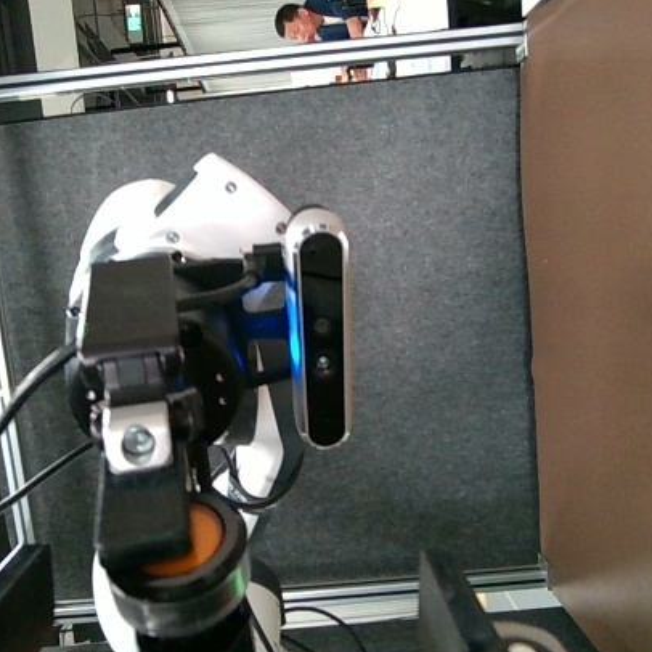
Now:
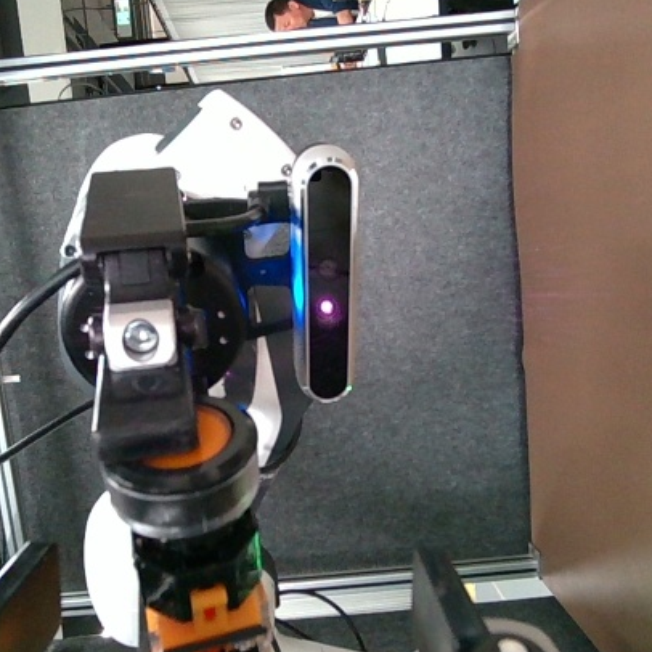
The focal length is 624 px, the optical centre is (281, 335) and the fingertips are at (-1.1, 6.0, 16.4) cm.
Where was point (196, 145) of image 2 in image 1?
[194, 208]
